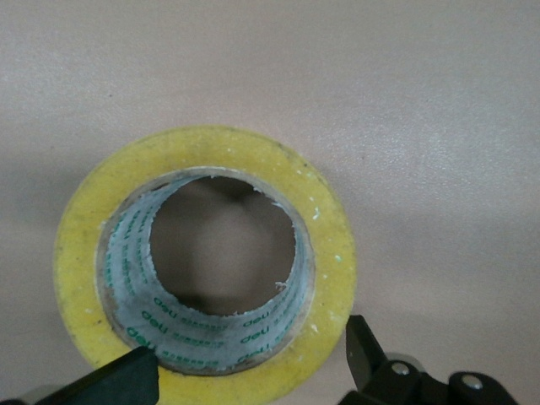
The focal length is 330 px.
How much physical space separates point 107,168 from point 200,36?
0.262 feet

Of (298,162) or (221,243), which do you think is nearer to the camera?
(298,162)

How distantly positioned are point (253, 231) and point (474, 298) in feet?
0.380

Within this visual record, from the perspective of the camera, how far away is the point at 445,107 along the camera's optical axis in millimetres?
156

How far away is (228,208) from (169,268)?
0.138 ft

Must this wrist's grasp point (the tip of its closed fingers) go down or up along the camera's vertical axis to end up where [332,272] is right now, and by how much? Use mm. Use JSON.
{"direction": "up", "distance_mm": 34}

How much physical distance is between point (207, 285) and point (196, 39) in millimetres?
119

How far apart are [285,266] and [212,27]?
12.0 cm

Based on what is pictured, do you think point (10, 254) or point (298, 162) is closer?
point (298, 162)

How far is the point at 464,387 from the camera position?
0.306ft

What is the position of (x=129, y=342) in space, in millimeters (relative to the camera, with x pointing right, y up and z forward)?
(-56, -54, 126)

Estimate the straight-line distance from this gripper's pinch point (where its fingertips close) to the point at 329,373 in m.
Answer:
0.049

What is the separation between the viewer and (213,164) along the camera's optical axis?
11.6cm

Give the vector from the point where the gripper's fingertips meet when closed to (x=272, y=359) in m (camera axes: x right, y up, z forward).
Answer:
(0.011, 0.000, -0.039)

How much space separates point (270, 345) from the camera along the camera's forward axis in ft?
0.421

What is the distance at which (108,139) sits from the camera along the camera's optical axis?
6.11 inches

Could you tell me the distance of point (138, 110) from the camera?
15.5 centimetres

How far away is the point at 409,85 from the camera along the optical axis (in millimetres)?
155

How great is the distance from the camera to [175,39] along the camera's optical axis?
0.153 metres

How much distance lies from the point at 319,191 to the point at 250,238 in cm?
5.5

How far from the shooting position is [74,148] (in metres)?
0.155

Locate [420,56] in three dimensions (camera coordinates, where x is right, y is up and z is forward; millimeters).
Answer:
(71, 70, 154)

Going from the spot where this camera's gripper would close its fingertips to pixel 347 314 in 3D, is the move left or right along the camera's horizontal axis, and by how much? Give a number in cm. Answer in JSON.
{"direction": "right", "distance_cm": 3.9}

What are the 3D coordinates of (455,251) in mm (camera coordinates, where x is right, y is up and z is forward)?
(91, -24, 162)
